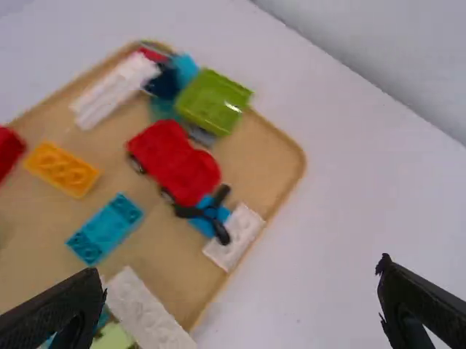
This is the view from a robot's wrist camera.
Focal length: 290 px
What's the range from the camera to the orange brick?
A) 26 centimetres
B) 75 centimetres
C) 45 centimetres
A
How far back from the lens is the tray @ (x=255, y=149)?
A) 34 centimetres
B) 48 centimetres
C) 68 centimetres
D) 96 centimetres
A
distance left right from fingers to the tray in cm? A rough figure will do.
right 2 centimetres
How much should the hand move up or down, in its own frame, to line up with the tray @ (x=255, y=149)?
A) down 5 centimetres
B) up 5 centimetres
A
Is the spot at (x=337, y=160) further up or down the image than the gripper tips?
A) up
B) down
A
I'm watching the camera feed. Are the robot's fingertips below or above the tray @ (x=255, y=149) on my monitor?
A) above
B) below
B
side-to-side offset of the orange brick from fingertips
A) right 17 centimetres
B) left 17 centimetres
B
